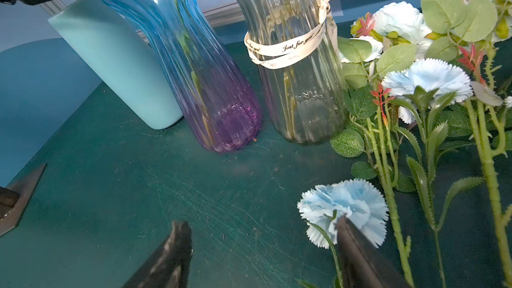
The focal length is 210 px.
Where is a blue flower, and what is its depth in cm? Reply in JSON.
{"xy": [353, 197], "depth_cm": 17.4}
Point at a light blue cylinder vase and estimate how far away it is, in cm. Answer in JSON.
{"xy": [92, 28], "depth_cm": 28.7}
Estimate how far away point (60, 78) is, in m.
0.654
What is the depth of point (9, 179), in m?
0.538
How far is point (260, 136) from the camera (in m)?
0.318
